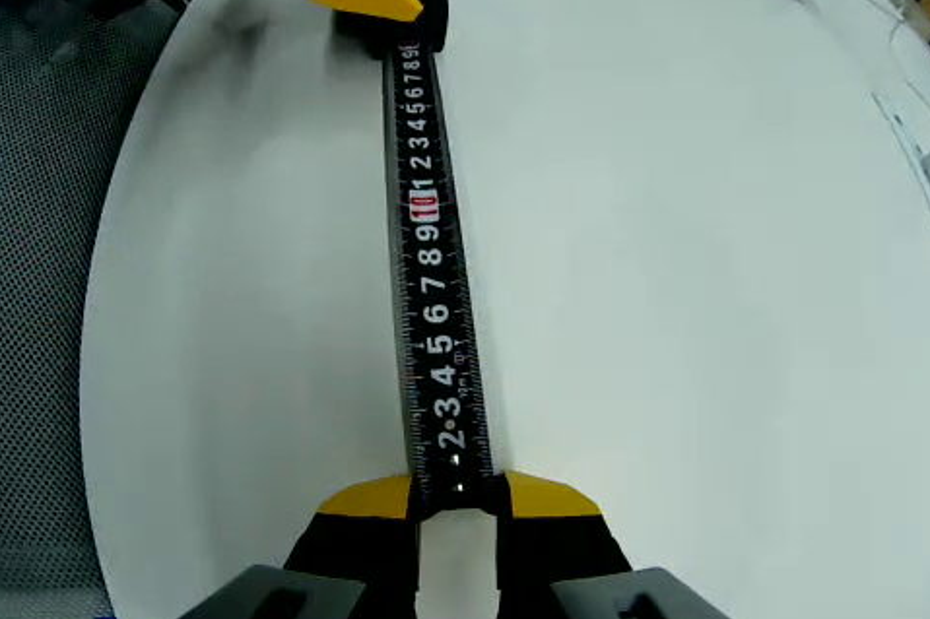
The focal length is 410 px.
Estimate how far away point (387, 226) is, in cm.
15.6
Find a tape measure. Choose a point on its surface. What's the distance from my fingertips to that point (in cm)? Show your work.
Where the fingertips would meet: pixel (475, 456), depth ≈ 12.5 cm
Tape measure: pixel (437, 342), depth ≈ 12.0 cm
Forward = object depth - fingertip depth = 12.0 - 12.5 = -0.5 cm
Right of the fingertips ≈ -1.1 cm
Down from the fingertips ≈ -4.0 cm
Total distance = √(forward² + right² + down²) = √((-0.5)² + (-1.1)² + (-4.0)²) = 4.2 cm
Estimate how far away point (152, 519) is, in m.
0.119
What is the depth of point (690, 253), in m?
0.147
